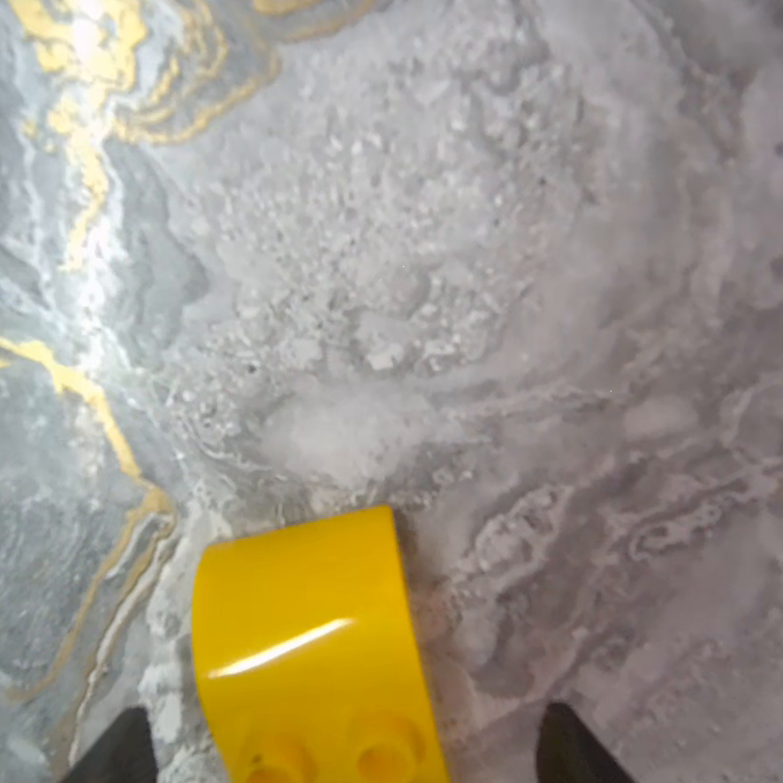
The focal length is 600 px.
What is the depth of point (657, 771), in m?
0.111
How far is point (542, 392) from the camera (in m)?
0.089
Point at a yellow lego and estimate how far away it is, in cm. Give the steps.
Position in the image: (315, 698)
Endpoints: (214, 734), (425, 687)
Apparent size = √((425 - 214)² + (734 - 687)²) = 216 px
Real size ≈ 3.1 cm
Distance = focal length × real size / apparent size = 600 × 3.1 / 216 = 8.6 cm
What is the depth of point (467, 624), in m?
0.102
